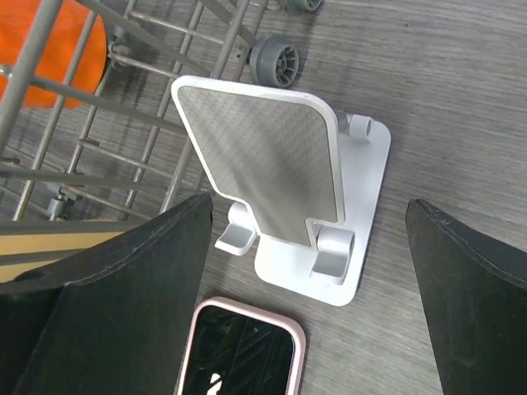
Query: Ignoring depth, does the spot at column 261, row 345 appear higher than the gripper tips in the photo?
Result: no
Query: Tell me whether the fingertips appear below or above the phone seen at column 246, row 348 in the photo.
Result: above
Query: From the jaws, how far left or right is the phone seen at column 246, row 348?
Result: left 3.9 cm
